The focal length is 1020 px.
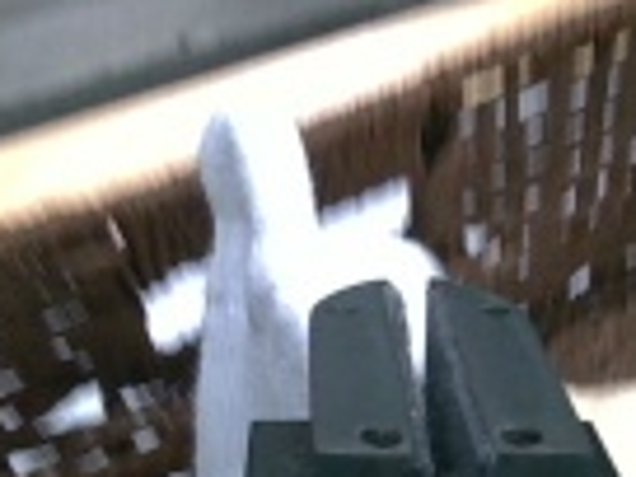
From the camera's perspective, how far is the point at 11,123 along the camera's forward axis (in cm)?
143.1

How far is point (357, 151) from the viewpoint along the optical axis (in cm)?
23.9

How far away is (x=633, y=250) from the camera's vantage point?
33.5cm

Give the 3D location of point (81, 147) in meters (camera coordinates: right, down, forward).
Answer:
(-0.091, -0.034, 0.392)

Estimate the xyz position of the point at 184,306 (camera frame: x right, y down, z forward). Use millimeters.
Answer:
(-31, 16, 234)

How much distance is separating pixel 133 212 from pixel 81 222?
1.1 cm

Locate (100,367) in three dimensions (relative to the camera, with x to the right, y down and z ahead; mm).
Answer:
(-49, 29, 228)

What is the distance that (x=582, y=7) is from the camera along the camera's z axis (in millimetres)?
263

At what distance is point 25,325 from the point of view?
0.689 feet

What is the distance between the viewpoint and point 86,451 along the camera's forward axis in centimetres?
23.6

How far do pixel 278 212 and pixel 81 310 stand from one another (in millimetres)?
80

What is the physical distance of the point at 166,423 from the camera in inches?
9.62

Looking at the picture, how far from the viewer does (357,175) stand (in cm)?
24.3

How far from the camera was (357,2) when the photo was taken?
1.69 meters
